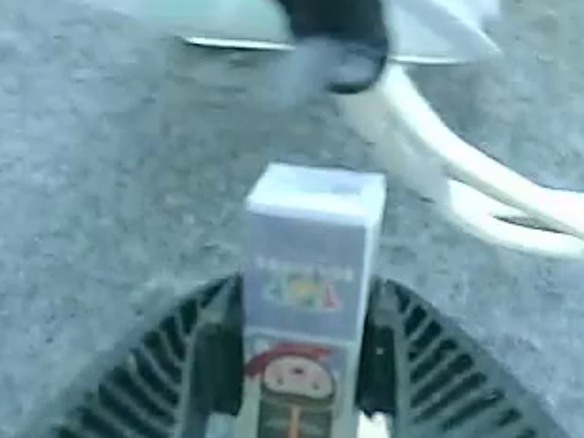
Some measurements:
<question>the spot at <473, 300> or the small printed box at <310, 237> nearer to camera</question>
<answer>the small printed box at <310, 237></answer>
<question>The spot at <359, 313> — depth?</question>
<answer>roughly 120 mm</answer>
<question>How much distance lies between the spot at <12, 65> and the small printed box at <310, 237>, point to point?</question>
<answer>roughly 255 mm</answer>
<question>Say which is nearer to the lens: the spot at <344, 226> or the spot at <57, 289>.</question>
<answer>the spot at <344, 226></answer>
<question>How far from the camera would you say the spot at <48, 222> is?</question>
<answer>roughly 305 mm</answer>
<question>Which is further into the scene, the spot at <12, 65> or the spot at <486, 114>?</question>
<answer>the spot at <12, 65></answer>
